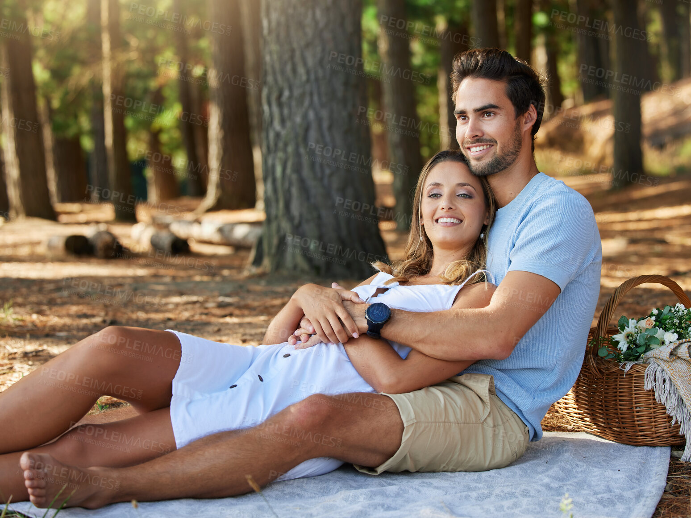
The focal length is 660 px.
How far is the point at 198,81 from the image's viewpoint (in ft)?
61.0

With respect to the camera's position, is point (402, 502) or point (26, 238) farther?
point (26, 238)

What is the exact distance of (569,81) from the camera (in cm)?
3405

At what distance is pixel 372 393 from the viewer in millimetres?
2617

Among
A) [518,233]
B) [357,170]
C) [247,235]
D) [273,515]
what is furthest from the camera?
[247,235]

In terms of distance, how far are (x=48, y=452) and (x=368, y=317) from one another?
1296mm

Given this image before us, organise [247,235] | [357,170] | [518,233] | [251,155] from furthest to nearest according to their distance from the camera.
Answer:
1. [251,155]
2. [247,235]
3. [357,170]
4. [518,233]

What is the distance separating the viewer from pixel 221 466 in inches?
92.7

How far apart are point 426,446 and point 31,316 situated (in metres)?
3.85

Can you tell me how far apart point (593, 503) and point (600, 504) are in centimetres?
3

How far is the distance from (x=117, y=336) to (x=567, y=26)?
64.4 feet

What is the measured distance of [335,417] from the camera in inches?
96.2

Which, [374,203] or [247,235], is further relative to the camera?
[247,235]

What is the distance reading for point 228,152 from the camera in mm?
12752

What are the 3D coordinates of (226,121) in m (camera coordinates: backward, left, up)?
(-12.70, 2.31, 2.65)

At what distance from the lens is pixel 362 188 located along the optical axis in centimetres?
658

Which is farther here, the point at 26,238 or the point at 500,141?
the point at 26,238

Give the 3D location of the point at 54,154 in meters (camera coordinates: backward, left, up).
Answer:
(-19.96, 8.87, 3.20)

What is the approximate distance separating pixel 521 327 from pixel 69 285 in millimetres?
5315

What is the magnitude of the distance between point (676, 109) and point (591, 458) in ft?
56.4

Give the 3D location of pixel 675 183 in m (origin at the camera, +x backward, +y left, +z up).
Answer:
(-12.84, -6.36, 1.45)

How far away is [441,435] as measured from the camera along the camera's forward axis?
2.61 m

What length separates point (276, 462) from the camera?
2.43 meters
